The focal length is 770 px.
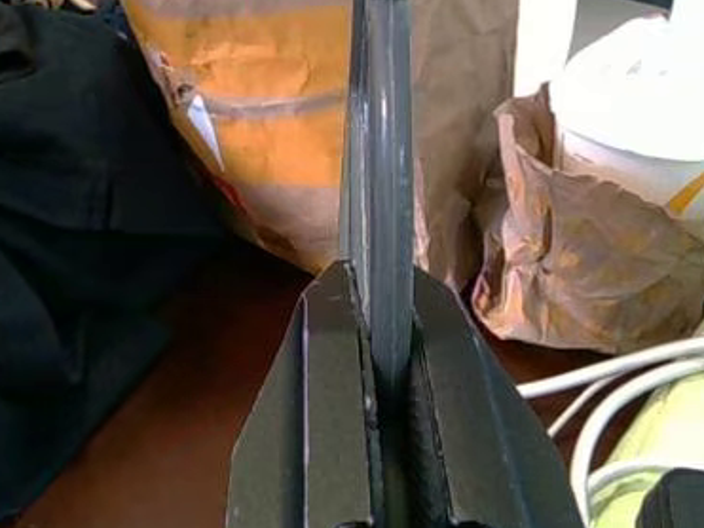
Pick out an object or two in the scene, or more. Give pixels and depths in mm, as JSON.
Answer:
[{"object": "lidded cup", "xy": [653, 111], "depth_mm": 326}]

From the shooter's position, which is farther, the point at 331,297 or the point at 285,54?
the point at 285,54

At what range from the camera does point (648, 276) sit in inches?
13.78

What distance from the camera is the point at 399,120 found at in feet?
0.24

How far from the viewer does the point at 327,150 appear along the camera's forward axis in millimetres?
345

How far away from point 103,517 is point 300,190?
0.16 meters

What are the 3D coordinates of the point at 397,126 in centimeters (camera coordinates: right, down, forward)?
(0.4, -1.3, 7.2)

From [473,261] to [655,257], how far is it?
0.10 meters

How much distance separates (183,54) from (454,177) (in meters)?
0.14

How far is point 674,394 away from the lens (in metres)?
0.34

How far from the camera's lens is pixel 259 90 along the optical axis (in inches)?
12.94

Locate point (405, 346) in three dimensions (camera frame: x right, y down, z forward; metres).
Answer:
(0.006, 0.008, 0.082)

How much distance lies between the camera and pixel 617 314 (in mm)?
367

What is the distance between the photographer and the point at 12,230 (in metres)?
0.33

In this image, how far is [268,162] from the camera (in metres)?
0.35

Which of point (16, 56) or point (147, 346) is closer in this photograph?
point (16, 56)

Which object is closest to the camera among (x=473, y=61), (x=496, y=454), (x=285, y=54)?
(x=496, y=454)
